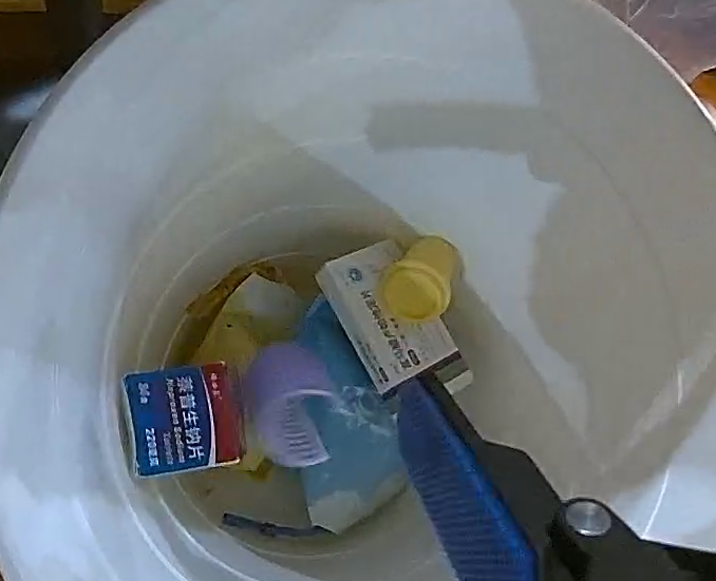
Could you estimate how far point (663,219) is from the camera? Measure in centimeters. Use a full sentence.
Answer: Point (663,219) lies at roughly 23.5 centimetres from the camera.
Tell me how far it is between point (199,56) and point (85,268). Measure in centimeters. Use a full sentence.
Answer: Between point (199,56) and point (85,268), the distance is 6.9 centimetres.
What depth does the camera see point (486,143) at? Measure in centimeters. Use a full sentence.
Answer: The range from the camera to point (486,143) is 25.6 centimetres.
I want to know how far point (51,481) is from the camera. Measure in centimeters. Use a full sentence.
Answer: Along the camera's viewing axis, point (51,481) is 15.4 centimetres out.
